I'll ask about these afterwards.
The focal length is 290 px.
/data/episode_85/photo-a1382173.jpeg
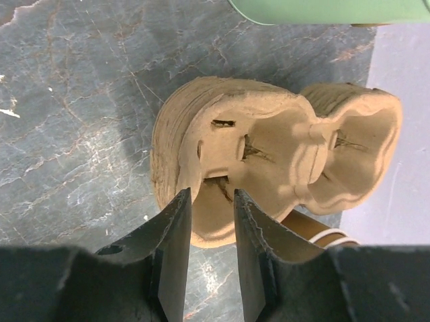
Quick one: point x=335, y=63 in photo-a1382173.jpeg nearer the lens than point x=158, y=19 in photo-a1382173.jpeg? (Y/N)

N

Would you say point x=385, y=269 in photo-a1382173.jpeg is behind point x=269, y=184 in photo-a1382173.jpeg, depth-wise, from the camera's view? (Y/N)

N

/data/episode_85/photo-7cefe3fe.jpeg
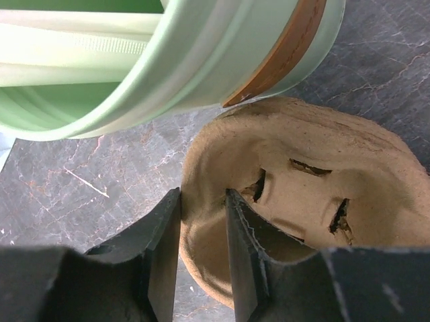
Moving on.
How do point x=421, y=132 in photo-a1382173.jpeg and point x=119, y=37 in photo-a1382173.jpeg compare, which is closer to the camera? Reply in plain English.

Weighing point x=421, y=132 in photo-a1382173.jpeg against point x=119, y=37 in photo-a1382173.jpeg for camera distance, the nearer is point x=119, y=37 in photo-a1382173.jpeg.

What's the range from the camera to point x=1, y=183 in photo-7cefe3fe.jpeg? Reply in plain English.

The depth of point x=1, y=183 in photo-7cefe3fe.jpeg is 38.6 centimeters.

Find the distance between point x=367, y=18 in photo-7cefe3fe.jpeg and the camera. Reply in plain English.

The depth of point x=367, y=18 in photo-7cefe3fe.jpeg is 16.0 centimeters.

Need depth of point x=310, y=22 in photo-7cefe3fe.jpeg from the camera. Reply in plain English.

The picture puts point x=310, y=22 in photo-7cefe3fe.jpeg at a depth of 9.8 centimeters.

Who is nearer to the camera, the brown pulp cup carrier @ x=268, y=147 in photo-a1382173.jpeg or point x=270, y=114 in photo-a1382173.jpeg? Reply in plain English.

Weighing the brown pulp cup carrier @ x=268, y=147 in photo-a1382173.jpeg against point x=270, y=114 in photo-a1382173.jpeg for camera distance, the nearer is point x=270, y=114 in photo-a1382173.jpeg.

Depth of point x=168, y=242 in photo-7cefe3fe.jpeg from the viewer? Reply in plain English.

The camera sees point x=168, y=242 in photo-7cefe3fe.jpeg at a depth of 9.5 centimeters.

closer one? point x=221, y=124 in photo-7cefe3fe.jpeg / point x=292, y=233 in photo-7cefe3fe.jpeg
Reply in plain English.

In the comparison between point x=221, y=124 in photo-7cefe3fe.jpeg and point x=292, y=233 in photo-7cefe3fe.jpeg, the closer to the camera is point x=221, y=124 in photo-7cefe3fe.jpeg.

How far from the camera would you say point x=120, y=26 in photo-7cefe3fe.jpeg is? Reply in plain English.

From the lens, point x=120, y=26 in photo-7cefe3fe.jpeg is about 9.2 centimeters away.

